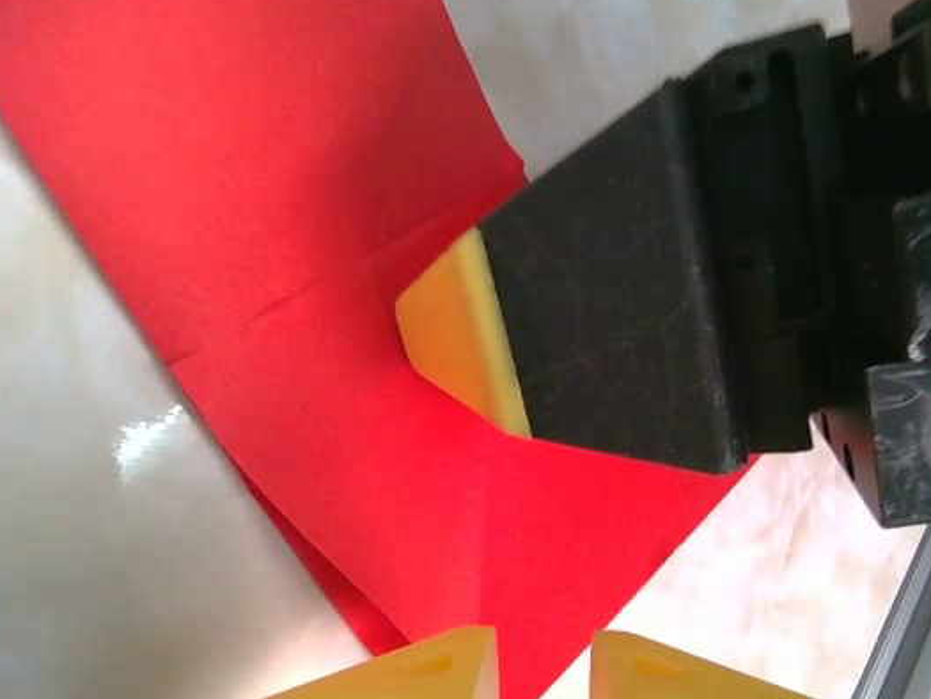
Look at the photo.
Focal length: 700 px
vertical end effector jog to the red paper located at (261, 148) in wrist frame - 0.058 metres up.
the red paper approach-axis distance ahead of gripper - 0.072 metres.
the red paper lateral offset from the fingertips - 0.055 metres left.
